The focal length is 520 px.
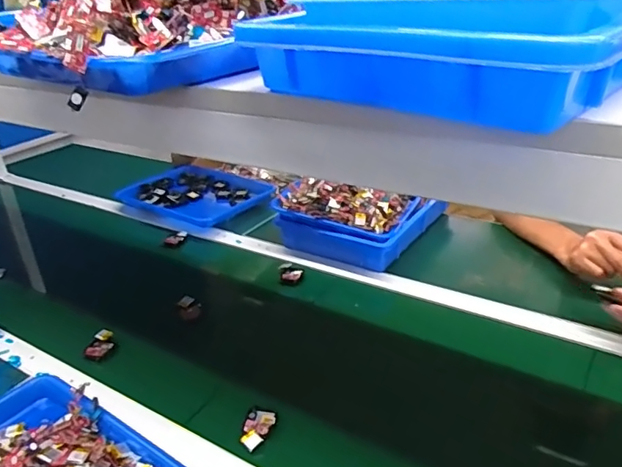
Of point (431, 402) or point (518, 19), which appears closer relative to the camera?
point (518, 19)

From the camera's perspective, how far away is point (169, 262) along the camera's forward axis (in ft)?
5.478

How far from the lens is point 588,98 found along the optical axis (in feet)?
0.812

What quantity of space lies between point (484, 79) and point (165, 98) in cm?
22.0

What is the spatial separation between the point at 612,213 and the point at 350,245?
2.111 feet

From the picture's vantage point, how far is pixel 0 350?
76.4cm

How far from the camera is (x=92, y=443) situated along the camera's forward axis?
0.563 m

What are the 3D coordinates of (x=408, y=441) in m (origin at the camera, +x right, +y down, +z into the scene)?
(0.152, 0.324, 0.790)

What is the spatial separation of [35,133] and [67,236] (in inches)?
18.92

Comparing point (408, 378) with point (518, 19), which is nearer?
point (518, 19)

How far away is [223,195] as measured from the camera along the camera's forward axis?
1.197 m

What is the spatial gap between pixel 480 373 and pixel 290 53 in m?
0.639

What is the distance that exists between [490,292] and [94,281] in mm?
1212

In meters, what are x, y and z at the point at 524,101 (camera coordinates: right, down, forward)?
(0.097, -0.059, 0.236)

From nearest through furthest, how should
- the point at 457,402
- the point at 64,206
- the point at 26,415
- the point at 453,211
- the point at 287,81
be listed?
the point at 287,81 < the point at 26,415 < the point at 457,402 < the point at 453,211 < the point at 64,206

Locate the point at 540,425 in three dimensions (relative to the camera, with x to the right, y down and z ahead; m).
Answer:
(0.476, 0.400, 1.059)

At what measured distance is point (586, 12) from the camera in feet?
0.758

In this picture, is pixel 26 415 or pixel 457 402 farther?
pixel 457 402

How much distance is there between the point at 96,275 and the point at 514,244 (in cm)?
120.3

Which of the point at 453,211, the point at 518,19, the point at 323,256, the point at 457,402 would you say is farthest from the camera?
the point at 453,211

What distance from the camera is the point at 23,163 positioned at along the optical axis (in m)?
1.602

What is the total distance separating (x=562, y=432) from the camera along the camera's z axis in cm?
104.9

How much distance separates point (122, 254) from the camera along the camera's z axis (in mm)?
1575
